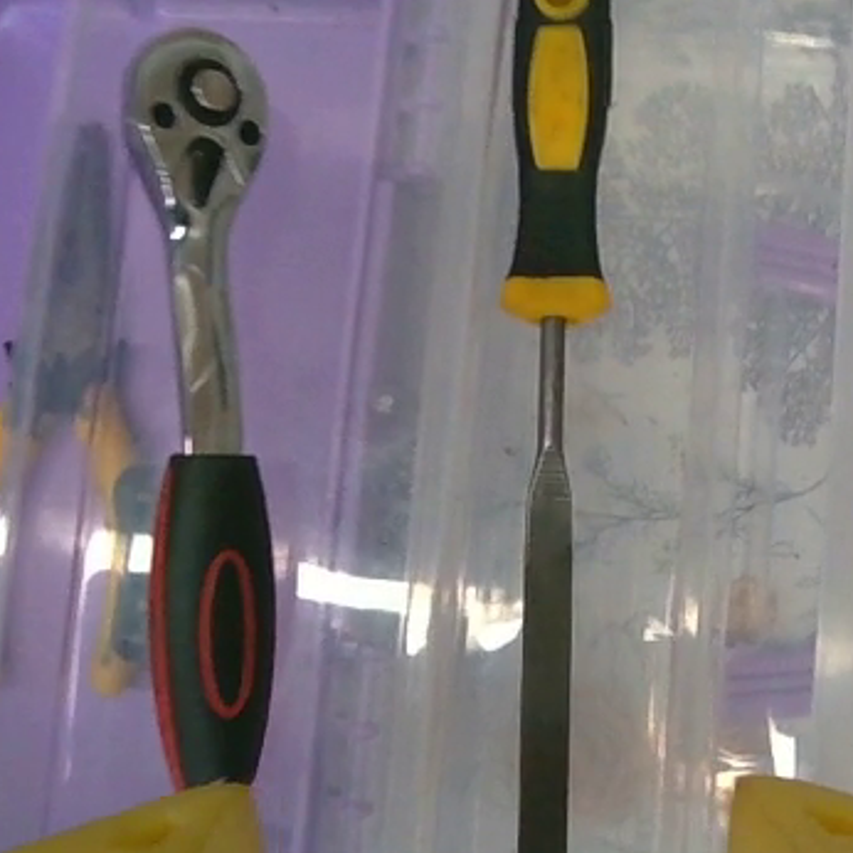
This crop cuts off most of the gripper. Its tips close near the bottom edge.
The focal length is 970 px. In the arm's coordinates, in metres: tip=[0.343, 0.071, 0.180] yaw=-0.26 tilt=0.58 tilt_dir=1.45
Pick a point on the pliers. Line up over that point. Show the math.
Pliers: at (77, 361)
Where the gripper would land: (522, 745)
Offset right in the image ≈ -0.128 m
Offset up in the image ≈ 0.090 m
Image right, in the arm's axes = (cos(yaw), sin(yaw)) = (cos(-0.26), sin(-0.26)) = (0.966, -0.257)
Image up, in the arm's axes = (-sin(yaw), cos(yaw)) = (0.257, 0.966)
Move = offset right × image right + offset up × image up = -0.128 × (0.966, -0.257) + 0.090 × (0.257, 0.966) = (-0.101, 0.120) m
Target = tip + move = (0.343, 0.071) + (-0.101, 0.120) = (0.242, 0.191) m
Distance to move = √((-0.101)² + 0.120²) = 0.157 m
Already lined up (within 0.02 m)? 0.157 ≥ 0.02, so no
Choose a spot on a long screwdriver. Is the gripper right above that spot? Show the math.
Long screwdriver: at (555, 289)
Where the gripper would land: (522, 745)
Offset right in the image ≈ 0.007 m
Offset up in the image ≈ 0.068 m
Image right, in the arm's axes = (cos(yaw), sin(yaw)) = (cos(-0.26), sin(-0.26)) = (0.966, -0.257)
Image up, in the arm's axes = (-sin(yaw), cos(yaw)) = (0.257, 0.966)
Move = offset right × image right + offset up × image up = 0.007 × (0.966, -0.257) + 0.068 × (0.257, 0.966) = (0.024, 0.064) m
Target = tip + move = (0.343, 0.071) + (0.024, 0.064) = (0.367, 0.135) m
Distance to move = √(0.024² + 0.064²) = 0.068 m
Lined up (within 0.02 m)? 0.068 ≥ 0.02, so no
